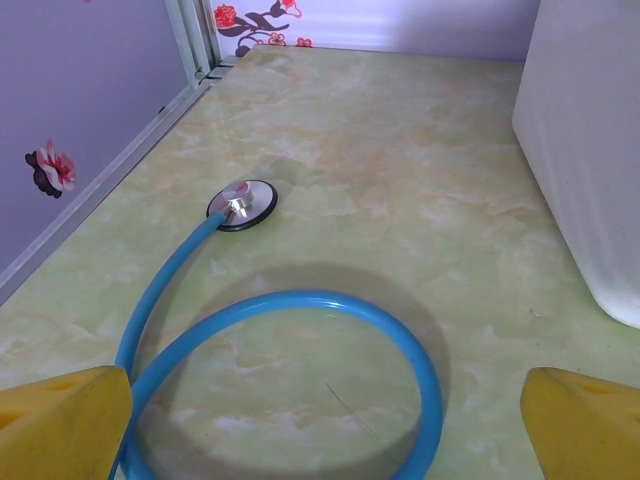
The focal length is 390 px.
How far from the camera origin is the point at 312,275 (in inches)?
8.44

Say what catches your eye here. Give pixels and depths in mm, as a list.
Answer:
- blue stethoscope tube (395,330): 182 mm
- blue-lidded white bin (590,150): 189 mm

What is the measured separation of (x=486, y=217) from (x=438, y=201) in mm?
30

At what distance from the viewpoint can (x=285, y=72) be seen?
1.279 ft

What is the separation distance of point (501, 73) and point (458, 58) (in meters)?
0.05

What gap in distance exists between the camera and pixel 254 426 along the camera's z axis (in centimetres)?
16.2

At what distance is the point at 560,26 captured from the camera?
20.9 cm

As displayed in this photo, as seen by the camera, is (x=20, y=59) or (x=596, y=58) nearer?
(x=596, y=58)

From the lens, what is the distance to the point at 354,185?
264mm

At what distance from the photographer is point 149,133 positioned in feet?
1.22

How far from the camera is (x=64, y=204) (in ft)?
1.05

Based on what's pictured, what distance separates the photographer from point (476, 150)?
0.934 feet

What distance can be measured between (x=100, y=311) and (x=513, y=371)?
0.20m

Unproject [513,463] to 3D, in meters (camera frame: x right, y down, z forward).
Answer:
(0.073, 0.085, 0.147)

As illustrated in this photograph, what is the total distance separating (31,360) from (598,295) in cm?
27.4

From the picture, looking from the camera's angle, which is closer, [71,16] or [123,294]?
[123,294]

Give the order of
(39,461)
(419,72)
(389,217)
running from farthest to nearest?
(419,72) → (389,217) → (39,461)

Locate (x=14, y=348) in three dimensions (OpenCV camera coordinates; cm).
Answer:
(-15.1, 5.4, 19.3)
